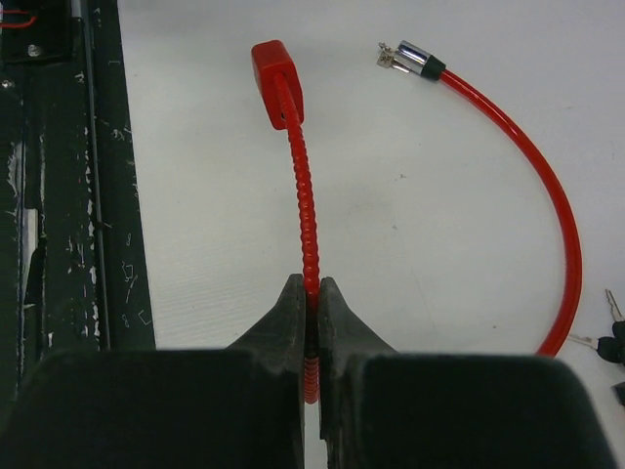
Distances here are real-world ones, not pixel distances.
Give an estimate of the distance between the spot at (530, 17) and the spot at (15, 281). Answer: 68.1 centimeters
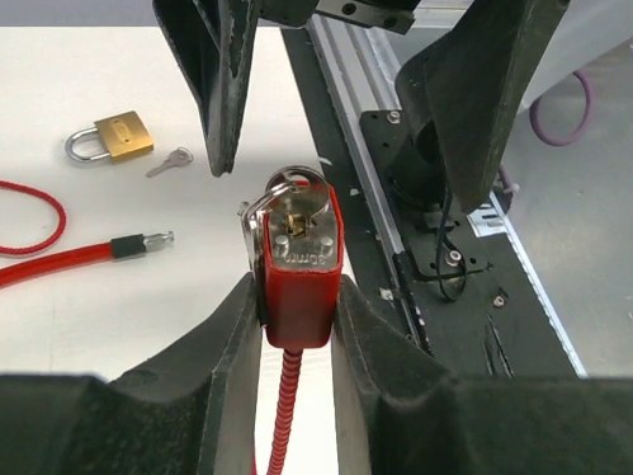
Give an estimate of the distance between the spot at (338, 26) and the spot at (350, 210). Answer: 27.2 centimeters
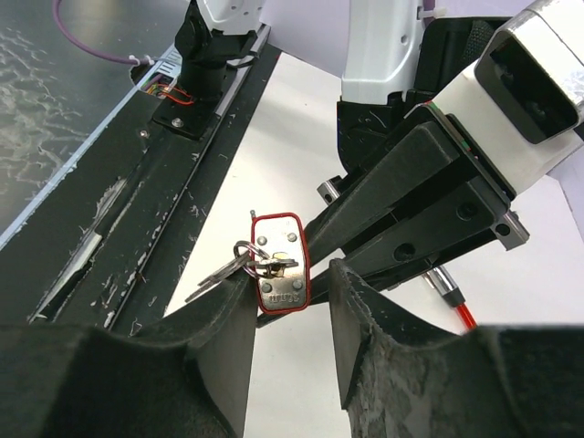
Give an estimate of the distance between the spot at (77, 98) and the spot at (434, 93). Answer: 45.3 centimeters
